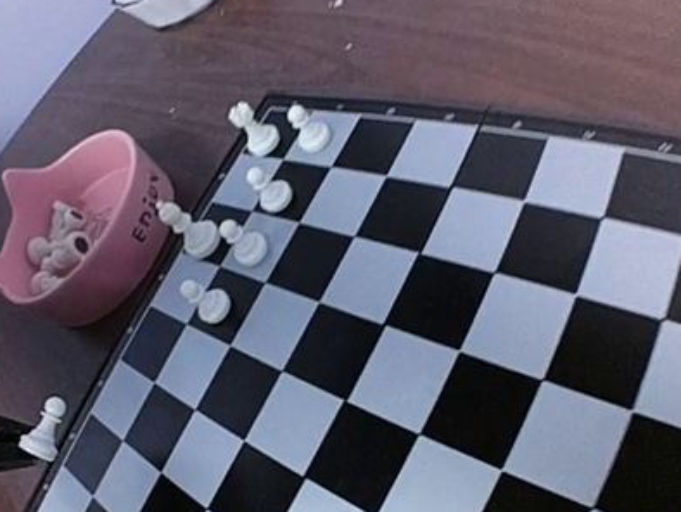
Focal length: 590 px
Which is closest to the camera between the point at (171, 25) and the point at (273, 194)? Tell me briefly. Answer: The closer one is the point at (273, 194).
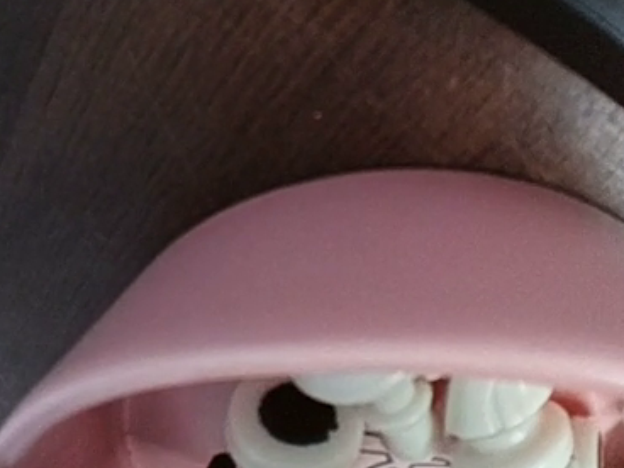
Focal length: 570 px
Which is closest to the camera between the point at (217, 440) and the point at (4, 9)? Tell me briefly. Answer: The closer one is the point at (4, 9).
